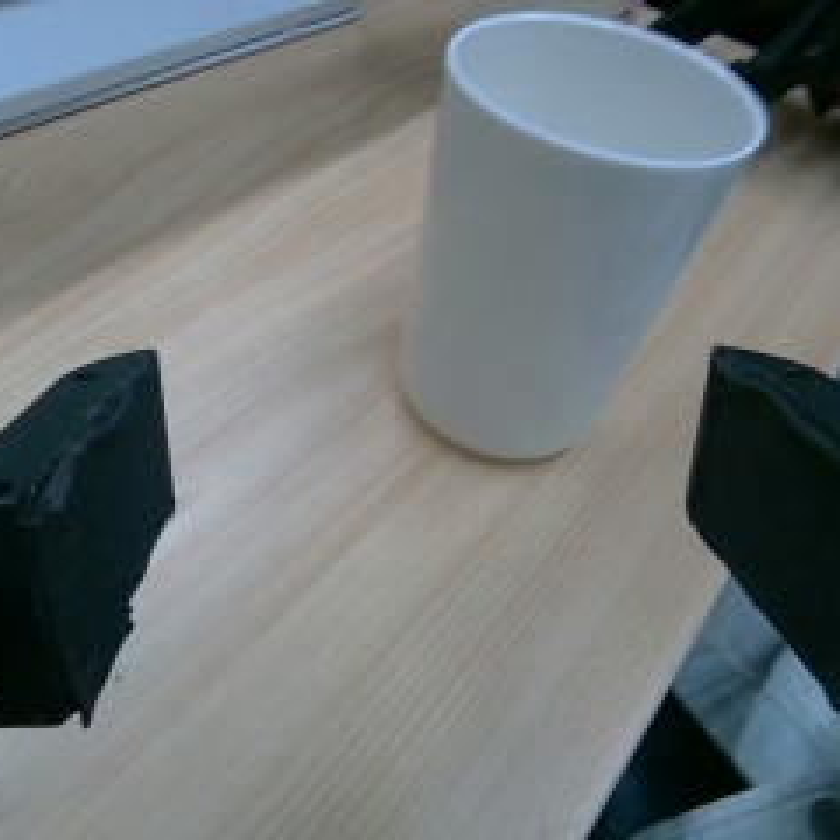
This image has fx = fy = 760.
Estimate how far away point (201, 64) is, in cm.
36.4
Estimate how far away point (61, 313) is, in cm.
24.7
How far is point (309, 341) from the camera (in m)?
0.254
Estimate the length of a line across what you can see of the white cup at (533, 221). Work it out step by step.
Real size ≈ 6.6 cm
Opposite edges: (432, 161), (663, 299)
Size in pixels = √((663 − 432)² + (299 − 161)²) = 269 px
